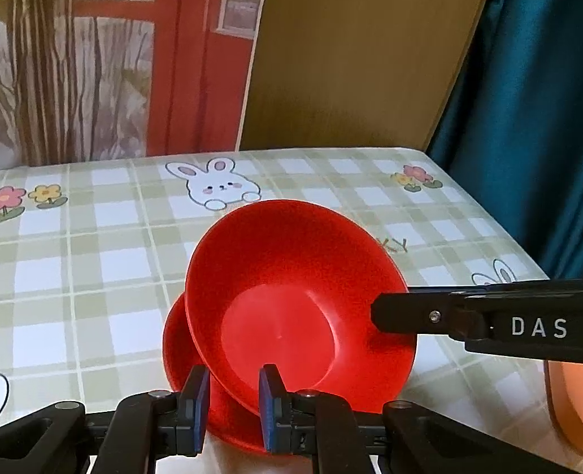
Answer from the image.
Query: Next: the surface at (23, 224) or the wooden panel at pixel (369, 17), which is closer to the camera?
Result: Pretty sure it's the surface at (23, 224).
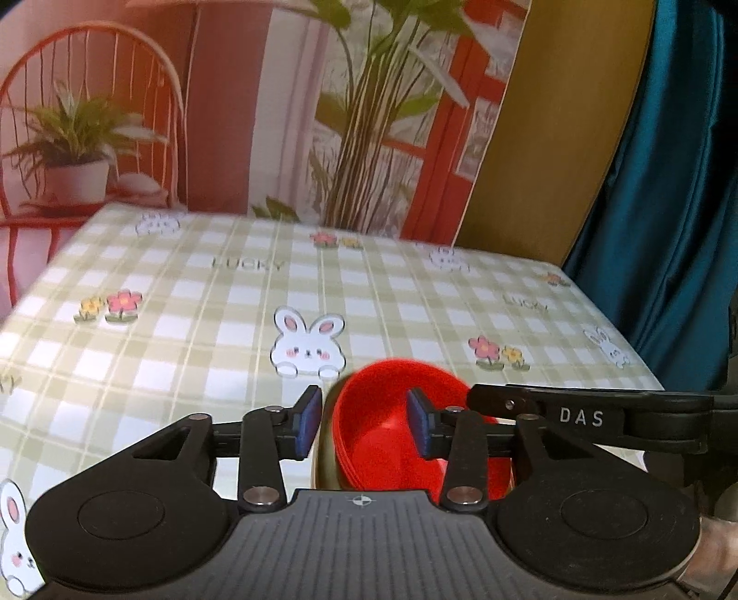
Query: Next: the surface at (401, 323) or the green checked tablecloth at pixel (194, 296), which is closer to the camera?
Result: Pretty sure it's the green checked tablecloth at pixel (194, 296).
